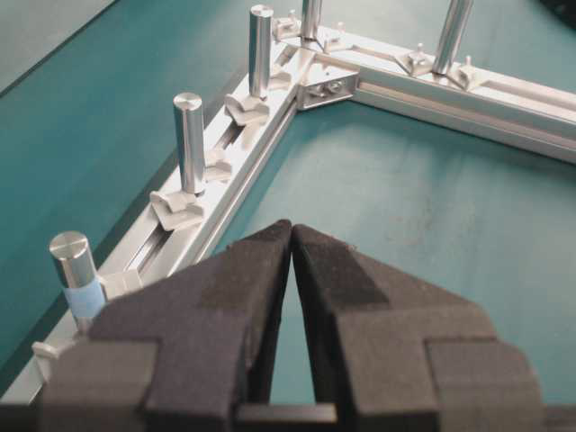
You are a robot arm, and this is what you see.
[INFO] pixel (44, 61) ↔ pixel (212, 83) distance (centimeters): 11.9
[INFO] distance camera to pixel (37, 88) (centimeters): 37.2
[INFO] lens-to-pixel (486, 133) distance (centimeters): 36.1
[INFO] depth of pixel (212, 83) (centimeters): 38.7
